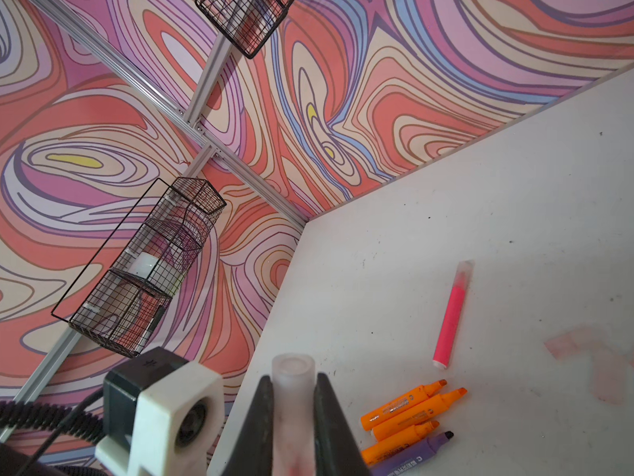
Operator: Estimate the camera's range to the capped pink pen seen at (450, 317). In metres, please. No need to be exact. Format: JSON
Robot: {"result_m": 0.35}
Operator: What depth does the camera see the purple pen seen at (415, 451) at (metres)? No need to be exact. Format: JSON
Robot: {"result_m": 0.29}
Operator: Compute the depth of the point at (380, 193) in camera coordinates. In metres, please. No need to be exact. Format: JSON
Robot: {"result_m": 0.65}
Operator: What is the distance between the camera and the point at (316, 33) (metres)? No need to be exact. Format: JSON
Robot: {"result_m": 0.50}
